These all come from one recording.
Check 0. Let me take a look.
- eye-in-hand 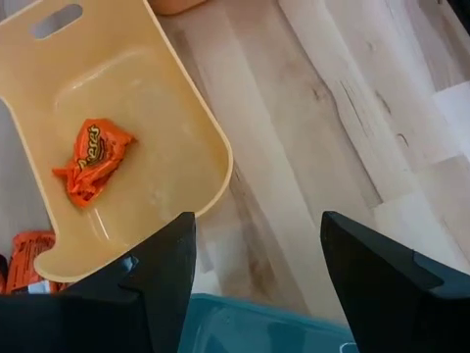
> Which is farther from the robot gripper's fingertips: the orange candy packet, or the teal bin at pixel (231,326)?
orange candy packet
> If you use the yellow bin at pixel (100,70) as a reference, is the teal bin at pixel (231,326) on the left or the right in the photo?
right
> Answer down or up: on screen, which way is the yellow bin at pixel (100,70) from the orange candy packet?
up
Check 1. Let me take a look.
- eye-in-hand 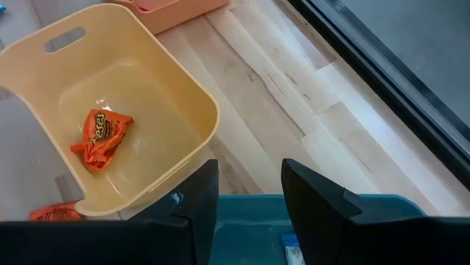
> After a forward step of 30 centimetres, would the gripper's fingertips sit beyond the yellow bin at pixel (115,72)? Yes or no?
Yes.
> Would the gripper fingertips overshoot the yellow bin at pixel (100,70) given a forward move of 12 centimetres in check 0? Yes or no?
No.
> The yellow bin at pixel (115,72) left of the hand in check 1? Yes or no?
Yes.
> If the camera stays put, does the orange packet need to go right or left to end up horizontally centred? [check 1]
right
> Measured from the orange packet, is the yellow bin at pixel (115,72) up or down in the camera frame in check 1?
up
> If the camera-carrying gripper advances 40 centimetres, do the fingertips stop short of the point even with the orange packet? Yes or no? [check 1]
No.
